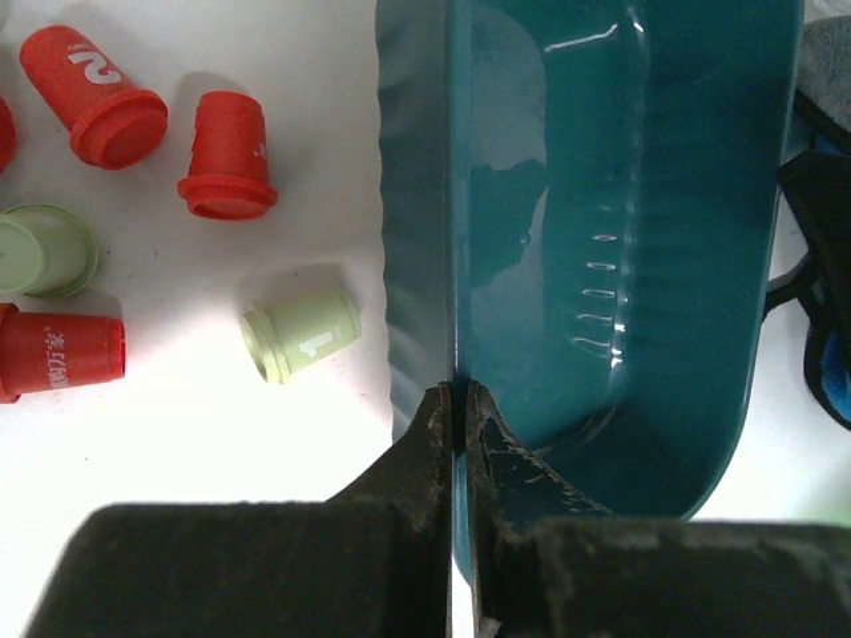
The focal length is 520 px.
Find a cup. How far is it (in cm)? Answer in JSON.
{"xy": [48, 251], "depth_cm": 17.4}
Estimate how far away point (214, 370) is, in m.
0.22
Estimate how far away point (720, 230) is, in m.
0.23
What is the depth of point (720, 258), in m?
0.23
